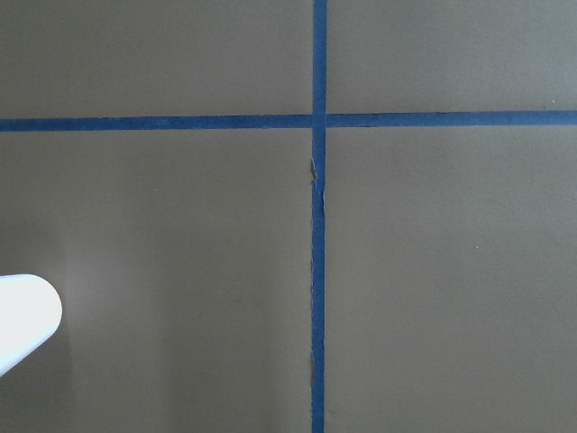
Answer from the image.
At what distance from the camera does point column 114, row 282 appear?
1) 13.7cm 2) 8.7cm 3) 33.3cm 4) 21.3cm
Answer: 3
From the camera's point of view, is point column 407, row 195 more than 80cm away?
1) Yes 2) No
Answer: 2
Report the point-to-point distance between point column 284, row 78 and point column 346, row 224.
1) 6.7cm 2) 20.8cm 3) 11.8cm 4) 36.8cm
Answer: 3
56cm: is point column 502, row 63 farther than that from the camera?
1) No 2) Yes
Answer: 1
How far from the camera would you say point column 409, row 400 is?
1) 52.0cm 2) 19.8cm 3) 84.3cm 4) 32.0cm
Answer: 4
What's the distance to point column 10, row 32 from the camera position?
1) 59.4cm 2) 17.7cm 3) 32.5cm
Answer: 3
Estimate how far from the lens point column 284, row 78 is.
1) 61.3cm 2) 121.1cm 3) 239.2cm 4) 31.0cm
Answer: 4
